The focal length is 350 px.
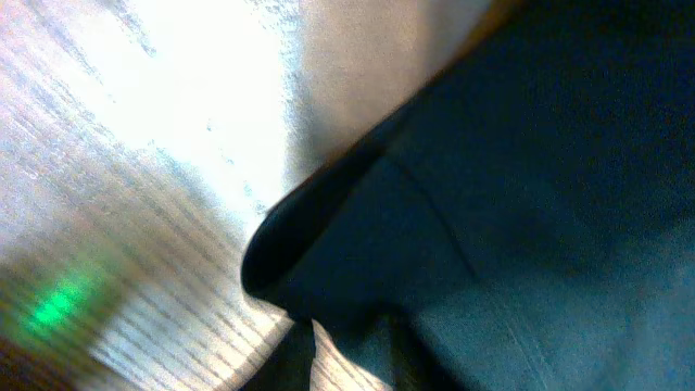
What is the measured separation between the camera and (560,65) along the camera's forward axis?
0.250 ft

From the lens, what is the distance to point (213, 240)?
3.82 inches

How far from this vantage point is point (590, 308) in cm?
10.8

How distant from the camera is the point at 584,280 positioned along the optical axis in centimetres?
10.3

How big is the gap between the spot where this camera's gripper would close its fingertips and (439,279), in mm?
28

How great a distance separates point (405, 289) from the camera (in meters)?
0.100

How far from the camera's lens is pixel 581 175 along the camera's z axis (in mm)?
87

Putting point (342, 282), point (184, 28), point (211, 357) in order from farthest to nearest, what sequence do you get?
point (211, 357), point (342, 282), point (184, 28)

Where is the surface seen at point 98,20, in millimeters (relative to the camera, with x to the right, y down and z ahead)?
(-52, -36, 72)

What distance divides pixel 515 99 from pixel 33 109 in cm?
10.9

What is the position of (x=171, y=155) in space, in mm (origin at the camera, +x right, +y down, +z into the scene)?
(-44, -10, 85)

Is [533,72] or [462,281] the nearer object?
[533,72]

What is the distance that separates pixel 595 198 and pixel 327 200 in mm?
69

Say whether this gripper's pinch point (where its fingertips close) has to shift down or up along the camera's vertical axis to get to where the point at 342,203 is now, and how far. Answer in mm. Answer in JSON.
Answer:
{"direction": "up", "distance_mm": 32}

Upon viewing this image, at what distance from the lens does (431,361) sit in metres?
0.063

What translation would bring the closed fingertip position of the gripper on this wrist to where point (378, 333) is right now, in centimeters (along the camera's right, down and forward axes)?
(0.9, 0.7, 0.9)

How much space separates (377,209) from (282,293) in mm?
37

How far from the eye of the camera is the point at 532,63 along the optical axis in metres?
0.076

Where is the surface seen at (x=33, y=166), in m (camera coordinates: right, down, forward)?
(-0.077, -0.007, 0.085)

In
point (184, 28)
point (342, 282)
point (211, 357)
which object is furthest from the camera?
point (211, 357)

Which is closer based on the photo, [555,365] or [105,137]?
[105,137]

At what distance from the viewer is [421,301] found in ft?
0.333

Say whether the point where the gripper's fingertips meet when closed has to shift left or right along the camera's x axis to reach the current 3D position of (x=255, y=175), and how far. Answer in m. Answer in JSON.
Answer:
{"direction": "left", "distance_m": 0.023}

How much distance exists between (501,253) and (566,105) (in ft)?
0.134

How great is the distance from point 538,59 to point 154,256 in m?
0.109

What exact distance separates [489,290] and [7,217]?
5.19 inches
